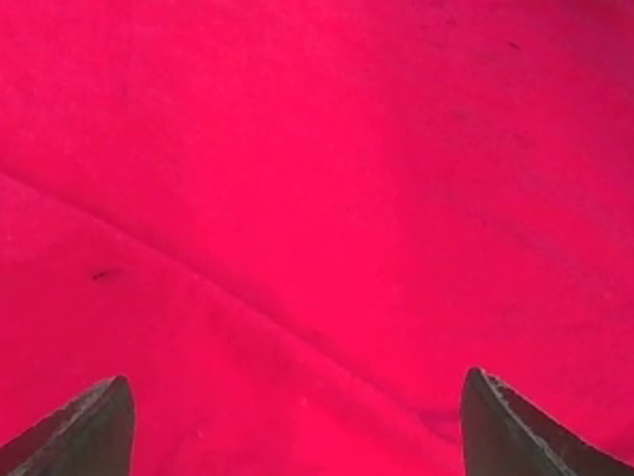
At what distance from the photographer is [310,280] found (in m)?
0.400

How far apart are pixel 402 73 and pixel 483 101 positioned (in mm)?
53

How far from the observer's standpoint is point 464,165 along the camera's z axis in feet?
1.517

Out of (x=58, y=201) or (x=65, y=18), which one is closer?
(x=58, y=201)

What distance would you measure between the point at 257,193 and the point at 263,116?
4.3 cm

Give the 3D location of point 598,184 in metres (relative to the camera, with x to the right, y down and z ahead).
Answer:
(0.166, -0.031, 0.497)

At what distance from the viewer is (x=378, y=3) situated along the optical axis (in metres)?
0.479

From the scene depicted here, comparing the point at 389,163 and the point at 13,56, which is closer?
the point at 13,56

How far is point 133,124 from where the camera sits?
1.283 ft

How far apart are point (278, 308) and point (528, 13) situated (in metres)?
0.263

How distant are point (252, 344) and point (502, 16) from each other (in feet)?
0.885

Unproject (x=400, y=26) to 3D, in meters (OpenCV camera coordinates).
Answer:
(0.047, -0.118, 0.479)

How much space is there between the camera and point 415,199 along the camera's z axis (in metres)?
0.441

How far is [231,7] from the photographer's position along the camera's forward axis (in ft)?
1.434

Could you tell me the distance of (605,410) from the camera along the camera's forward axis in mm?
443

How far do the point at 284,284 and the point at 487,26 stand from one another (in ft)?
0.721

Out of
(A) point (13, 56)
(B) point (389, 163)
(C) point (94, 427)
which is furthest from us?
(B) point (389, 163)

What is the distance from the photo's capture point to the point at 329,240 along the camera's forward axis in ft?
1.350

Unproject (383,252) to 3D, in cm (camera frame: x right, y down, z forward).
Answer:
(3.3, 0.8, 42.2)

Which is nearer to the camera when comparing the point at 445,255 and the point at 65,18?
the point at 65,18

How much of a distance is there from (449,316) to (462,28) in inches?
7.04

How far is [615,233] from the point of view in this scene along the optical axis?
1.605 ft

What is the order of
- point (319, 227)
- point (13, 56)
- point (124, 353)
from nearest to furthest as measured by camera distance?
point (124, 353) → point (13, 56) → point (319, 227)
